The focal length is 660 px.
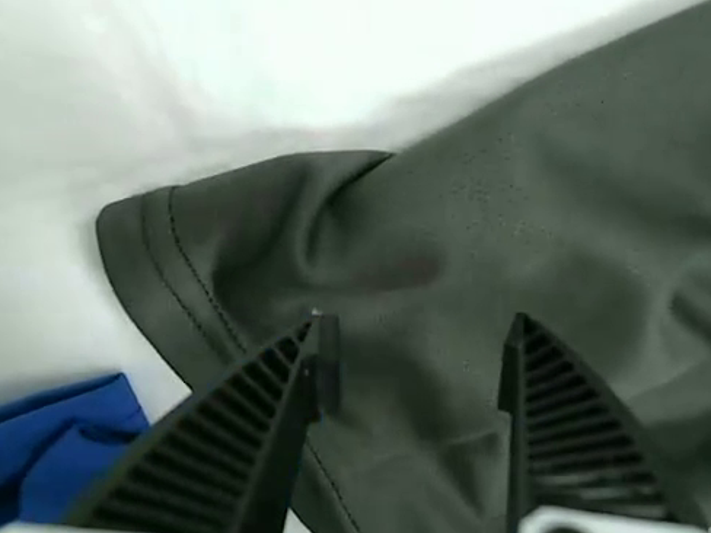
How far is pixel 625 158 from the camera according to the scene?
0.511ft

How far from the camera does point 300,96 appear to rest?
0.148 m

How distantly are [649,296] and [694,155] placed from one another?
3.6 centimetres

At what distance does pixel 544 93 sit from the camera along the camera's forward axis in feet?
0.486

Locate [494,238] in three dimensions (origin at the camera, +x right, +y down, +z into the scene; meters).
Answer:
(0.034, -0.007, 0.158)

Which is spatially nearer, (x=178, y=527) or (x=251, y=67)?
(x=178, y=527)

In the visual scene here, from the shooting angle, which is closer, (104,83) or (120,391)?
(104,83)

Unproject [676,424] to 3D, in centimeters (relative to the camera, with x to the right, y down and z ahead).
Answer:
(9.7, 4.8, 19.9)

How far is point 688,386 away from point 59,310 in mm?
176

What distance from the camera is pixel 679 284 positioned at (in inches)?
6.62

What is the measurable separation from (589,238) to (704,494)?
0.335 ft

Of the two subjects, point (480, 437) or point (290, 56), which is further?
point (480, 437)

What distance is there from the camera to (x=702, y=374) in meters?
0.189

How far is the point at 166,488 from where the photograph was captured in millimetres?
88

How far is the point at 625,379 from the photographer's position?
0.179 meters

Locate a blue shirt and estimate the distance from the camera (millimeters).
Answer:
(6,463), 180 millimeters

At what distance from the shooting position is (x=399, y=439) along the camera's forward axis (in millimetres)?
190

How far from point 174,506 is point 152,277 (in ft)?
0.278
